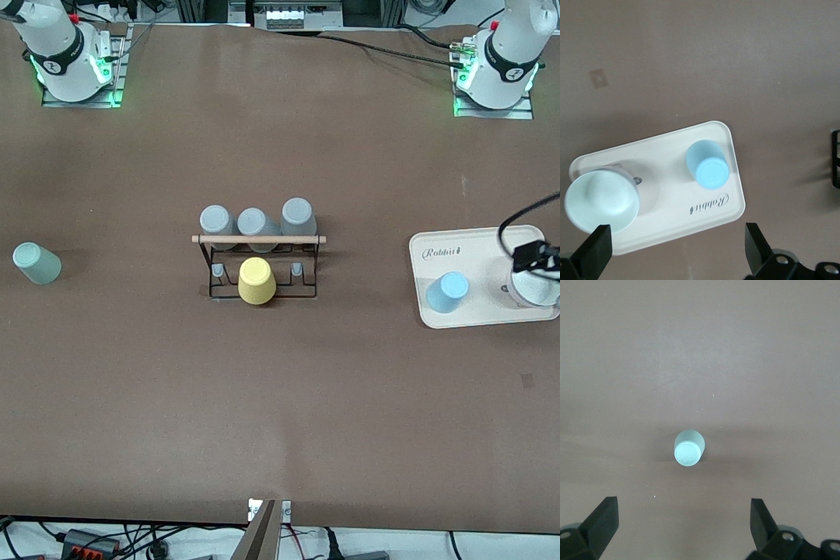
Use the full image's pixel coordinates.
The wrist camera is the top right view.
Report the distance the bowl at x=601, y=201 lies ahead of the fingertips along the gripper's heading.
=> About 250 mm.
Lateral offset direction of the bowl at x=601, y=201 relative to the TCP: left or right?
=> Left.
